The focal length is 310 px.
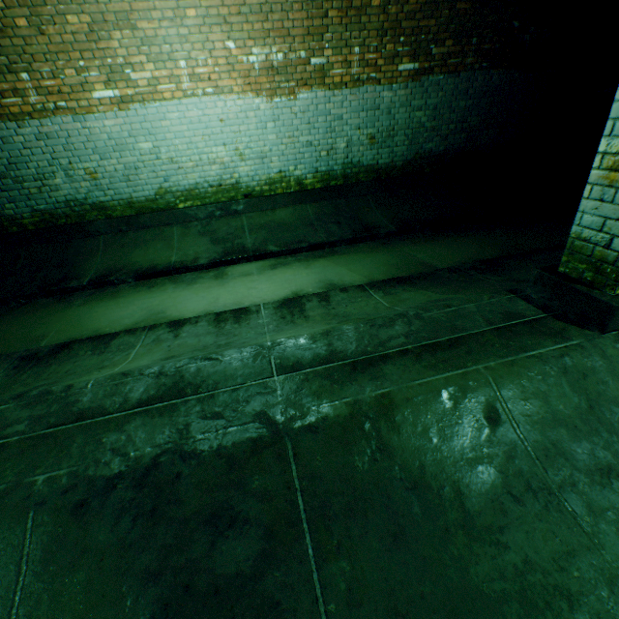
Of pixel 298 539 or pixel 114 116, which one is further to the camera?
pixel 114 116

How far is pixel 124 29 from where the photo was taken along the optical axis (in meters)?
4.37

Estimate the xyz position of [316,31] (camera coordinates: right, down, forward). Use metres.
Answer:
(0.11, -4.39, 4.89)

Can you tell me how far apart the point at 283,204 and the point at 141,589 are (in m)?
5.76

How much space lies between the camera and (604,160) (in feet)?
6.44

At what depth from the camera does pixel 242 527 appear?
1467mm

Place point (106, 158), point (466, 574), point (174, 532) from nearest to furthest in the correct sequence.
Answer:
point (466, 574), point (174, 532), point (106, 158)

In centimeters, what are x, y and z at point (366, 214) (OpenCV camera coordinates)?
(109, -183, 596)

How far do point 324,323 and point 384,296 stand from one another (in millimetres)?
925

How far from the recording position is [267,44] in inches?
191

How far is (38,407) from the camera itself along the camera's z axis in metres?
2.01

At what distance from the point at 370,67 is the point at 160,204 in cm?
443

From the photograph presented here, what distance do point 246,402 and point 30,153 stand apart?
5873mm

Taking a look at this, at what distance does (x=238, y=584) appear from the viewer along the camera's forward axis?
4.42 feet

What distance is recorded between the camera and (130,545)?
143 centimetres

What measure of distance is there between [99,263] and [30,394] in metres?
3.66

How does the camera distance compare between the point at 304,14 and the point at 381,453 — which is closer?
the point at 381,453

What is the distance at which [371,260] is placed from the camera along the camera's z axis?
466 cm

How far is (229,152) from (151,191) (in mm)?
1573

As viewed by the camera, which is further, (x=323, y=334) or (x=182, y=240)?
(x=182, y=240)

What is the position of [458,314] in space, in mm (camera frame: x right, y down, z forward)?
(1181, 42, 2445)

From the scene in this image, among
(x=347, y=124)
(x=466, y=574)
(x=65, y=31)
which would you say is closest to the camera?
(x=466, y=574)

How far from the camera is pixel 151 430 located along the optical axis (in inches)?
69.5
